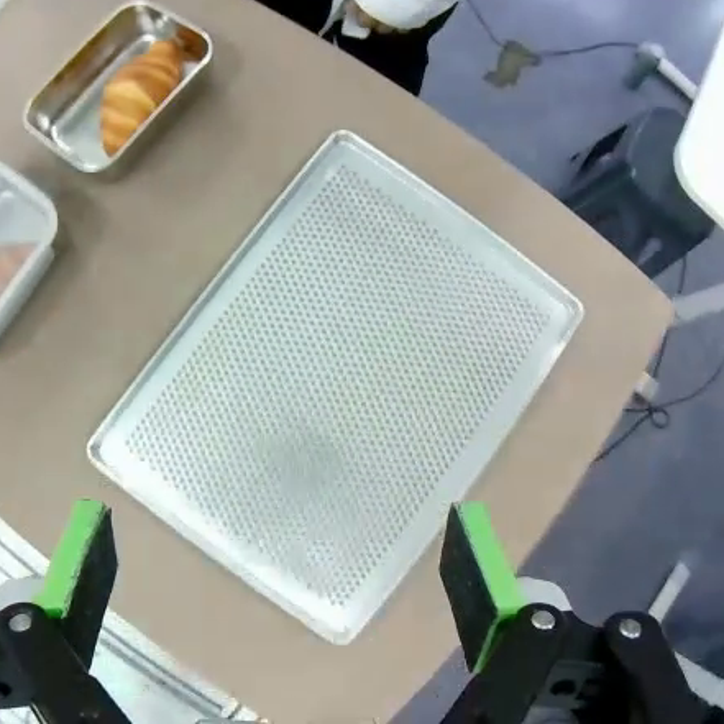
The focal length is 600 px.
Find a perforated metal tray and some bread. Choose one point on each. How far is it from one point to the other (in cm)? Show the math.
Perforated metal tray: pixel (337, 388), depth ≈ 54.8 cm
Bread: pixel (151, 76), depth ≈ 54.9 cm
Difference in the image plane ≈ 35.9 cm
Depth difference = 54.9 − 54.8 = 0.1 cm
Total distance = √(difference in the image plane² + depth difference²) = √(35.9² + 0.1²) = 35.9 cm
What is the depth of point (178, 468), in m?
0.54
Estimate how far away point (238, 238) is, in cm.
56.8
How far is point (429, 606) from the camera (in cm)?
52.2
